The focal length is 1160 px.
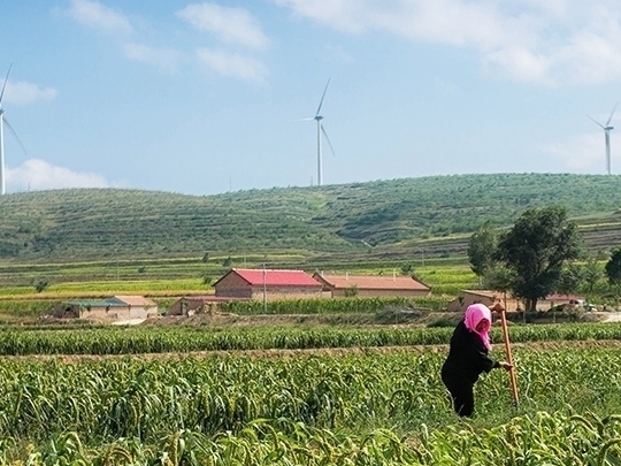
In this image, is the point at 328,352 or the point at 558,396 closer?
the point at 558,396

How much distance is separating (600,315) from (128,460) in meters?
58.5

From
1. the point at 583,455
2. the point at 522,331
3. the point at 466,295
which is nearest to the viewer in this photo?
the point at 583,455

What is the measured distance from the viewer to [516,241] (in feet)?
239

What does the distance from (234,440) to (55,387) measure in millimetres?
9656

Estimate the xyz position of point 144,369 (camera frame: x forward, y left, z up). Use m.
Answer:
(19.05, 2.64, -2.21)

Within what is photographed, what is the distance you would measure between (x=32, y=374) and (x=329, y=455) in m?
12.6

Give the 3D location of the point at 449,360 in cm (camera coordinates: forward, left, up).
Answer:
(1372, -165, -153)

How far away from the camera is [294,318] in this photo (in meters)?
68.6

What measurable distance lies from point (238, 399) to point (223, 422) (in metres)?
0.38

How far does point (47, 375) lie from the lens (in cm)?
1867

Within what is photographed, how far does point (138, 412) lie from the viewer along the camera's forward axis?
52.5ft

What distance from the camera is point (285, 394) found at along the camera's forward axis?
1644 cm

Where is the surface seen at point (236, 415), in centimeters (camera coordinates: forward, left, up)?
(1622, 101, -253)

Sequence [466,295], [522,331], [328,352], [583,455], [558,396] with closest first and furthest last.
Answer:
[583,455] → [558,396] → [328,352] → [522,331] → [466,295]

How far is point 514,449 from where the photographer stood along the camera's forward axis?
683cm

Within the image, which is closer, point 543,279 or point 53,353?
point 53,353

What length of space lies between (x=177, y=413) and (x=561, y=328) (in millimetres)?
34032

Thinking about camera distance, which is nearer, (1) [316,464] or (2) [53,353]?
(1) [316,464]

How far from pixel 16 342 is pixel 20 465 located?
125ft

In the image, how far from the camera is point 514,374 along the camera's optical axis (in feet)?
45.9

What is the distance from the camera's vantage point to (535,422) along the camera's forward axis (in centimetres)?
918

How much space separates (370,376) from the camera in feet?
57.9
